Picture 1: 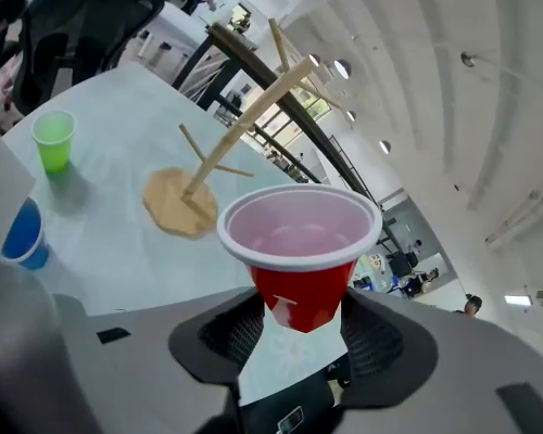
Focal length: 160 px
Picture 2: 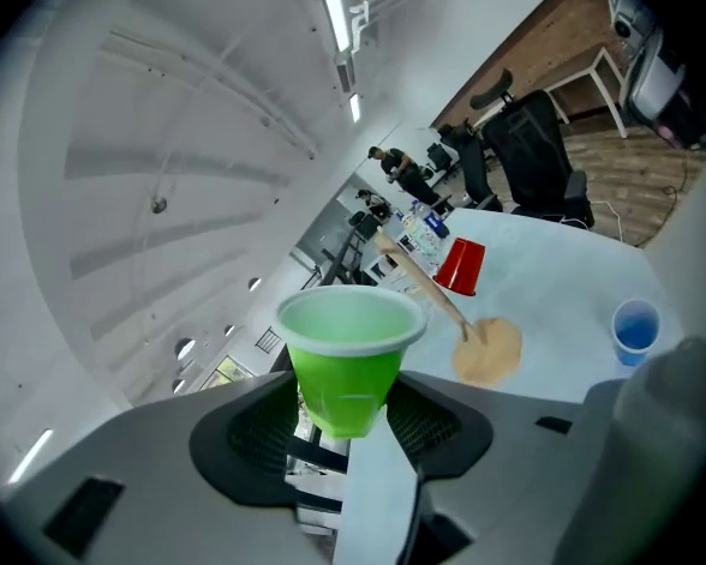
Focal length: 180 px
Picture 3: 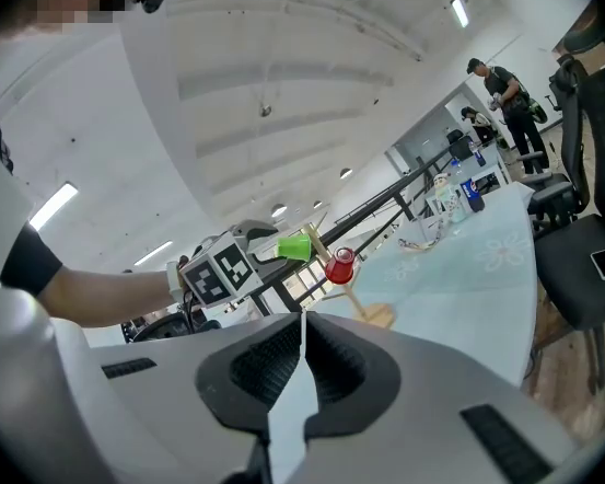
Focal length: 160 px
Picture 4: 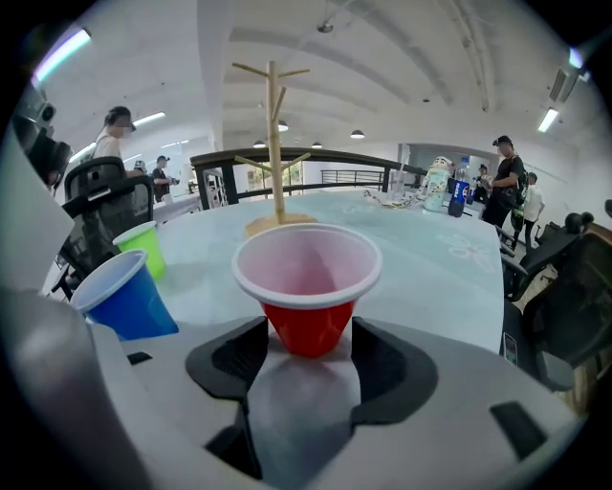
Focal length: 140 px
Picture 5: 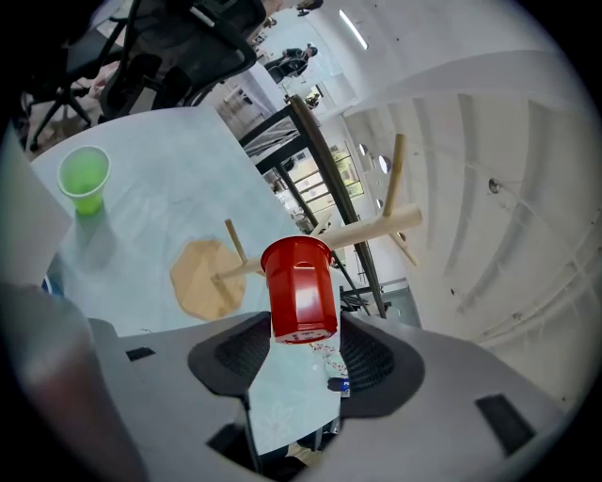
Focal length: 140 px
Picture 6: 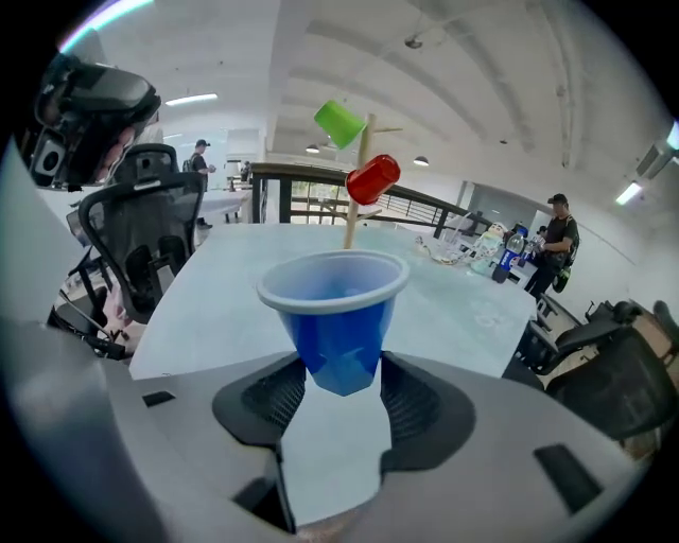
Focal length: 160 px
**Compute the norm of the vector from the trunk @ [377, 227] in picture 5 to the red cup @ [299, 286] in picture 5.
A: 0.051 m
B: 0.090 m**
B

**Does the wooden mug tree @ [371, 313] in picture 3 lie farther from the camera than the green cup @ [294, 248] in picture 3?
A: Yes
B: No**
A

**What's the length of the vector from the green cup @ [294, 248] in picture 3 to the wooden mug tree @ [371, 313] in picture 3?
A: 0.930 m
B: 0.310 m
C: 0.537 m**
B

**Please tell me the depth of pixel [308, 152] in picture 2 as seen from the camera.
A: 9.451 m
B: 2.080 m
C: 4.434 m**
C

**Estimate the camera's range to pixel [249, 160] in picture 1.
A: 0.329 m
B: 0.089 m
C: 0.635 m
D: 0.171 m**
C

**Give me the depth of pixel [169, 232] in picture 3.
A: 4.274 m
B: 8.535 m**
A

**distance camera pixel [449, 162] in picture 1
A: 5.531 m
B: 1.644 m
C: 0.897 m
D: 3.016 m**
D

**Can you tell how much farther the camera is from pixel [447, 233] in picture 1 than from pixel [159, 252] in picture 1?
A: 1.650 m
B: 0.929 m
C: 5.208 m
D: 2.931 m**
D

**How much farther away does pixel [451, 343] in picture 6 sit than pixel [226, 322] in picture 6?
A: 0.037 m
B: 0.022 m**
A

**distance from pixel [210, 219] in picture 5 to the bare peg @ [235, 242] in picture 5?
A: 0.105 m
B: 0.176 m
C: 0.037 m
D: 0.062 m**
B

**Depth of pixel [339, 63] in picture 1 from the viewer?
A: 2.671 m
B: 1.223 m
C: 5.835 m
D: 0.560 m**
A

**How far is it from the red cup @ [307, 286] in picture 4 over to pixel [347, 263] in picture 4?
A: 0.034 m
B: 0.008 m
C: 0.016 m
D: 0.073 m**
A

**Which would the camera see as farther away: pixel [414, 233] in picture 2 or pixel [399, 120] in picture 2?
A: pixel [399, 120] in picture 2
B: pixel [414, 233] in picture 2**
A

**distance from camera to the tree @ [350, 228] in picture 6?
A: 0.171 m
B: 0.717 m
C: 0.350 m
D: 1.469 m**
C

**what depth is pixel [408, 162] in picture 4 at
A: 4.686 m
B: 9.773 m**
A

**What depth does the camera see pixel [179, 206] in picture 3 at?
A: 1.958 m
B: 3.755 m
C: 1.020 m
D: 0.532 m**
B

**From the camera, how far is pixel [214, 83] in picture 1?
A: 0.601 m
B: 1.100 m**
A

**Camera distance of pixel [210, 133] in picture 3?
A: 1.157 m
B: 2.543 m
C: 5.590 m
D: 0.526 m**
B

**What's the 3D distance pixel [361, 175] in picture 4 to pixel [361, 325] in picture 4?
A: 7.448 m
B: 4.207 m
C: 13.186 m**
A

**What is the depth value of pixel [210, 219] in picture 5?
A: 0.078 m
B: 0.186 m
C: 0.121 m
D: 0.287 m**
D

